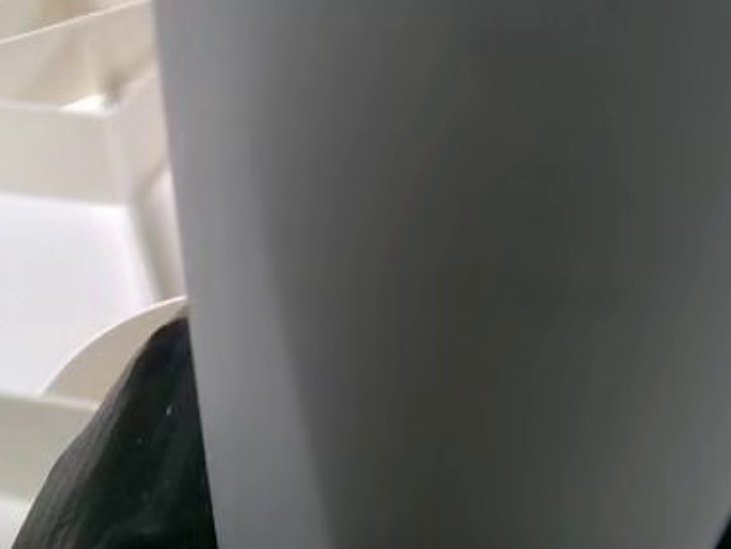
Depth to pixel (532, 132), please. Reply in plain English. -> The camera is separated from pixel (532, 132) by 1.9 inches.
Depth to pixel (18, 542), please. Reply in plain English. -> The camera is separated from pixel (18, 542) by 2.4 inches.
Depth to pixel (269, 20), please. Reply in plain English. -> The camera is separated from pixel (269, 20) by 1.9 inches.
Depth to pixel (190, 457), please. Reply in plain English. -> The camera is separated from pixel (190, 457) by 2.4 inches.
